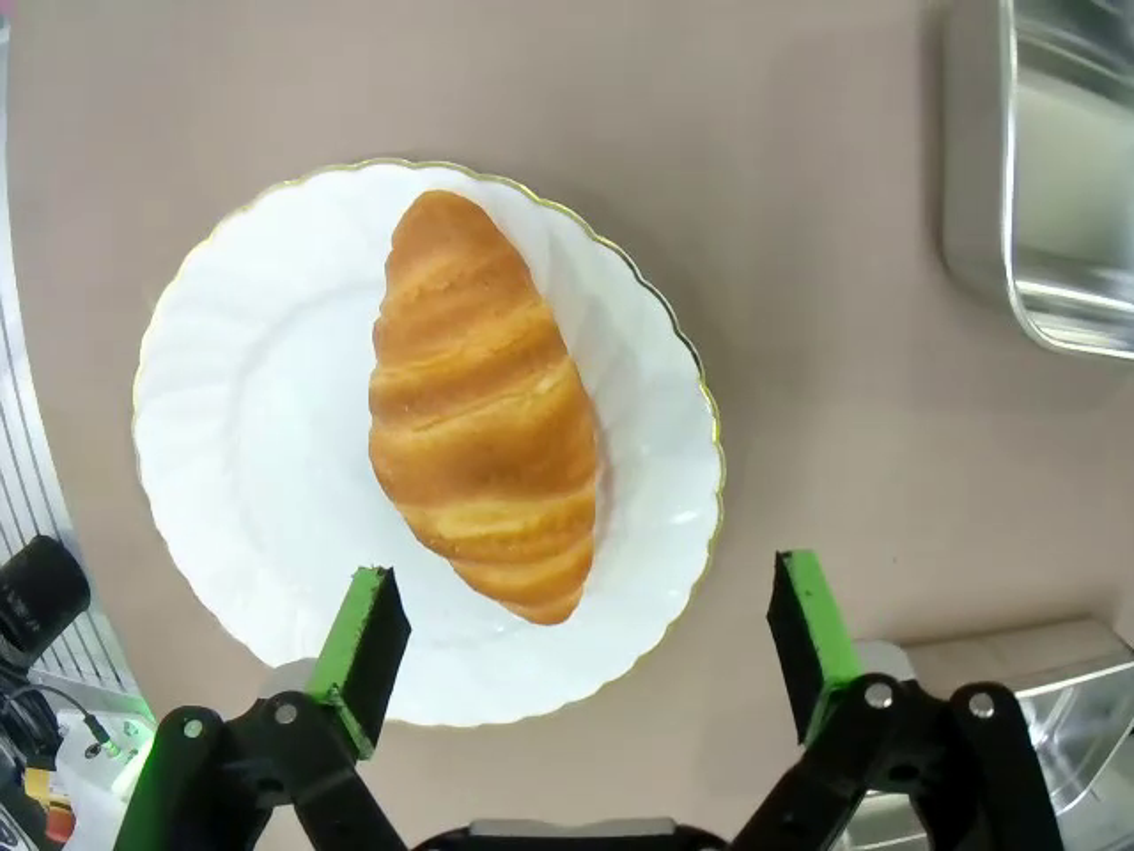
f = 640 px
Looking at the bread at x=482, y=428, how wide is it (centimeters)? Approximately 6.7 cm
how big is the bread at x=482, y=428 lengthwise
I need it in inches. Approximately 4.7 in
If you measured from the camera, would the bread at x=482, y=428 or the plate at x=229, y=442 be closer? The bread
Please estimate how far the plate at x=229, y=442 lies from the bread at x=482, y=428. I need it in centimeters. Approximately 12.0 cm
